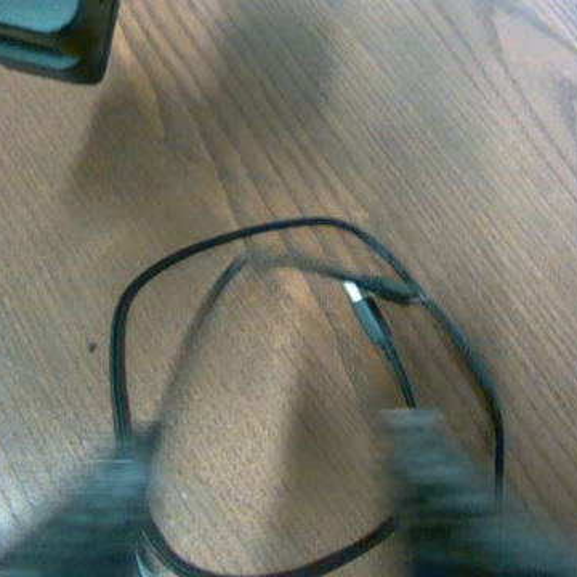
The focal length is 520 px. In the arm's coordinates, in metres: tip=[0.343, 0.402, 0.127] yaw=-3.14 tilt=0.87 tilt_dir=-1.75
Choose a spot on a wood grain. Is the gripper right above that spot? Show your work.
Wood grain: at (481, 125)
Going straight down, the gripper lands at: (193, 500)
Gap right in the image ≈ 0.158 m
Gap up in the image ≈ 0.210 m
Image right, in the arm's axes = (cos(yaw), sin(yaw)) = (cos(-3.14), sin(-3.14)) = (-1.000, -0.002)
Image up, in the arm's axes = (-sin(yaw), cos(yaw)) = (0.002, -1.000)
Move = gap right × image right + gap up × image up = 0.158 × (-1.000, -0.002) + 0.210 × (0.002, -1.000) = (-0.158, -0.210) m
Goal = tip + move = (0.343, 0.402) + (-0.158, -0.210) = (0.185, 0.192) m
Length of the move = √((-0.158)² + (-0.210)²) = 0.263 m
Lined up (within 0.02 m)? 0.263 ≥ 0.02, so no
